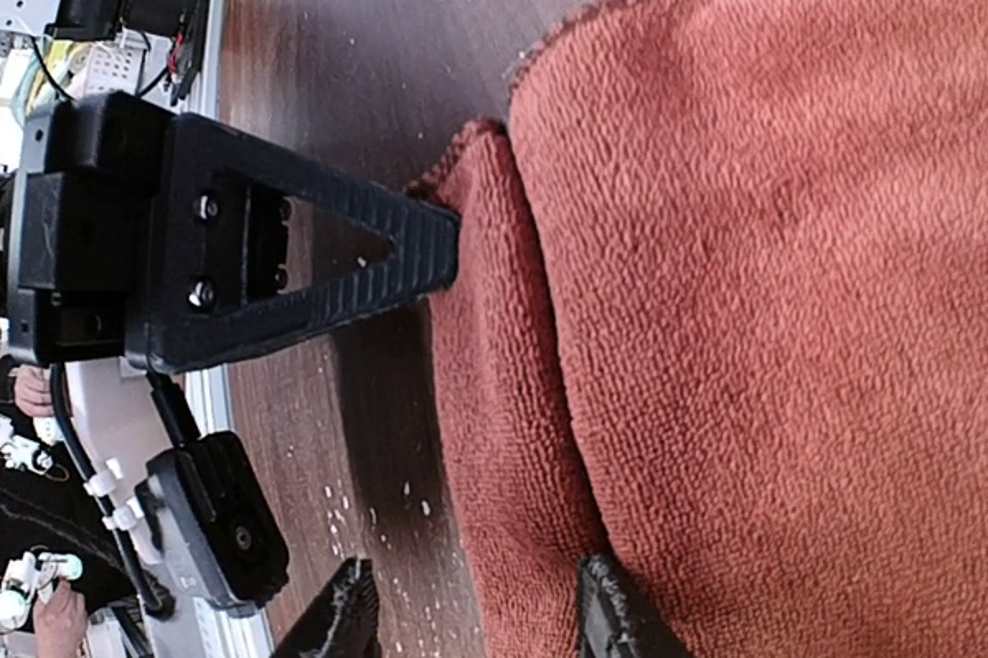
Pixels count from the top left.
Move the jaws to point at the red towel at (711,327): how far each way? Right by 3.6 centimetres / up by 4.8 centimetres
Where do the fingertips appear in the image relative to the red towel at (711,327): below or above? Below
